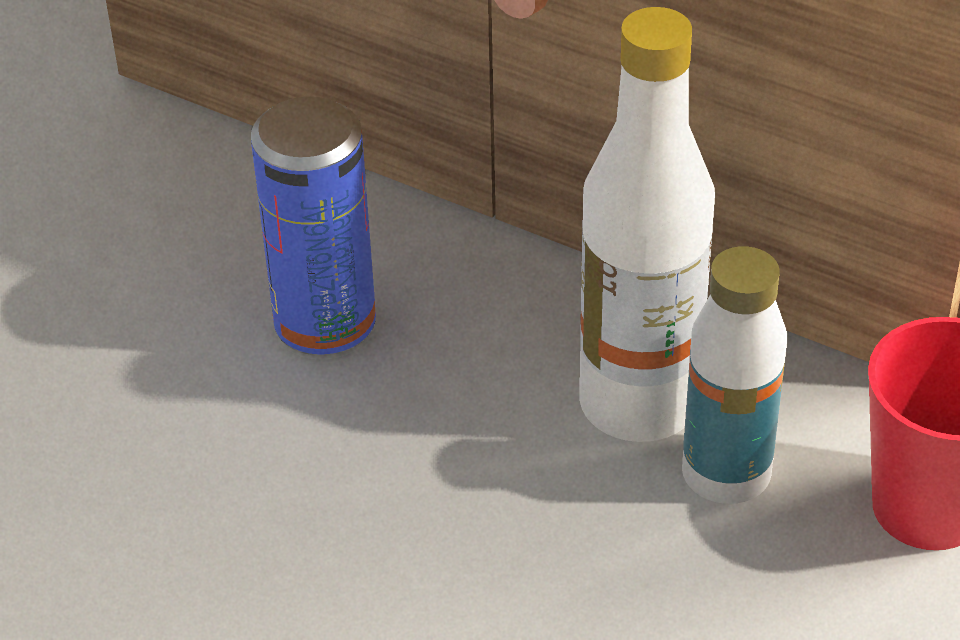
1. Depth estimate for the can seen at [315, 224], please.
40.8 inches.
2. How far back from the lens is the point at [192, 137]?
48.4 inches.
3. What distance is the bottle seen at [645, 240] from the camera at?
37.9 inches.
4. From this vantage point, how far off is the point at [130, 193]?
47.1 inches.
